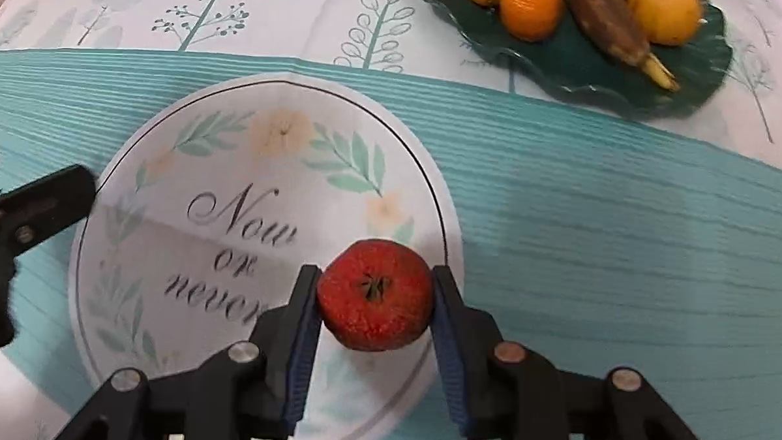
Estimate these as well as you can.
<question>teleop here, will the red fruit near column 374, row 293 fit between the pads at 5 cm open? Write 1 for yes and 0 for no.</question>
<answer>1</answer>
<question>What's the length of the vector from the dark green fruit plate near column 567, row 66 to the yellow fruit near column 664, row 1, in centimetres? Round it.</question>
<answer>Estimated: 9 cm.</answer>
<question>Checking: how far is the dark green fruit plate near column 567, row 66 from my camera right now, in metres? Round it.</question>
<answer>It's 0.19 m away.</answer>
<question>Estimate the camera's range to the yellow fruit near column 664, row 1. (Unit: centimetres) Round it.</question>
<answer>18 cm.</answer>
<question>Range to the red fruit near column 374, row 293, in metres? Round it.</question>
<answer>I'd estimate 0.10 m.</answer>
